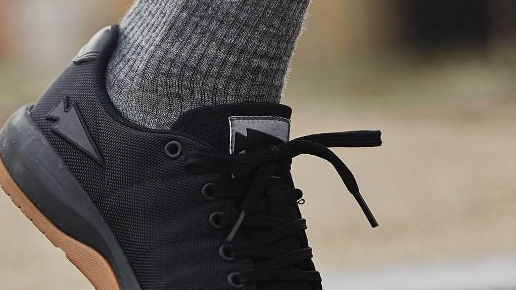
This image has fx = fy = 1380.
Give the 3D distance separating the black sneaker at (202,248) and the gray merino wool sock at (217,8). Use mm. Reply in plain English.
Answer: A string stretched from the black sneaker at (202,248) to the gray merino wool sock at (217,8) would measure 138 millimeters.
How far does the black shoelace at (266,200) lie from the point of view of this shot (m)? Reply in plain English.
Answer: The distance from the camera to the black shoelace at (266,200) is 0.785 meters.
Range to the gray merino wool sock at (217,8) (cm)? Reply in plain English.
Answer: The z-distance from the camera to the gray merino wool sock at (217,8) is 78.9 centimeters.
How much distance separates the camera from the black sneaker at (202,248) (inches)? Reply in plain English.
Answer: The camera sees the black sneaker at (202,248) at a depth of 30.5 inches.
